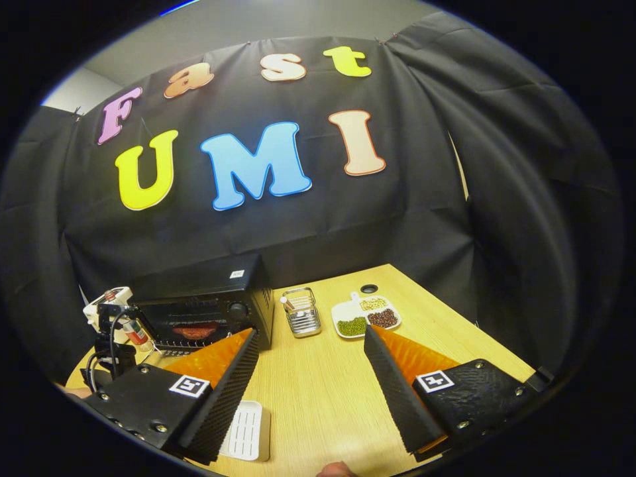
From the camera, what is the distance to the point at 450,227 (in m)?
0.75

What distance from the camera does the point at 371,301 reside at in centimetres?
50.9

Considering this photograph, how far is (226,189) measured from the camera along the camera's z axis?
0.65 meters

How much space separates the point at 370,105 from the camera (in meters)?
0.66

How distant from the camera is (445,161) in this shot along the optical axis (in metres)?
0.71

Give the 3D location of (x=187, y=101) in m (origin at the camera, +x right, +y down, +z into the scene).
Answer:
(-0.501, -0.622, 0.544)

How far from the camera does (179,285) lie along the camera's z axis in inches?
15.99

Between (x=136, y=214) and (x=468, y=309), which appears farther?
(x=468, y=309)

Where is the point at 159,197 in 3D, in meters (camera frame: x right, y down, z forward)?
(-0.556, -0.172, 0.586)

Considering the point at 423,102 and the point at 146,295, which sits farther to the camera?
the point at 423,102

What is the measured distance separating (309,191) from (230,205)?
26.9cm

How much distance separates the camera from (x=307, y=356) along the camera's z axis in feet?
1.20

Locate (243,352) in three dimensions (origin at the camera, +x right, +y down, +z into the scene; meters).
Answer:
(-0.043, 0.076, 0.102)

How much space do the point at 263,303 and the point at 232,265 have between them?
14.2 centimetres

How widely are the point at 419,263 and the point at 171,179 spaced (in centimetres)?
99.5

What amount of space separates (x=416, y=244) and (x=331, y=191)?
39.6cm

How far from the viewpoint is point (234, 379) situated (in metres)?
0.08

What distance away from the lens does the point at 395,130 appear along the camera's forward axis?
68.5 cm

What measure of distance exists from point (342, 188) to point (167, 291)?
0.62 meters

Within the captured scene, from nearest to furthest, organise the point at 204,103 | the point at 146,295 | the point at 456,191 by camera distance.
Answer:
the point at 146,295 < the point at 204,103 < the point at 456,191

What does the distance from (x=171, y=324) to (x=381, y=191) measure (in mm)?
815

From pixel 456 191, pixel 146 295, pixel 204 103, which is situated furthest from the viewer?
pixel 456 191
